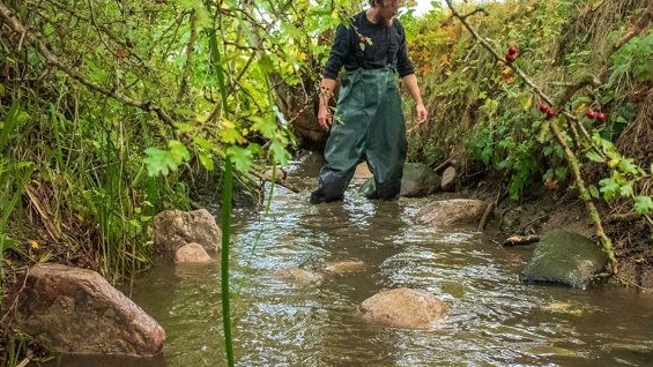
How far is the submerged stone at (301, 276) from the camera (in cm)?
427.5
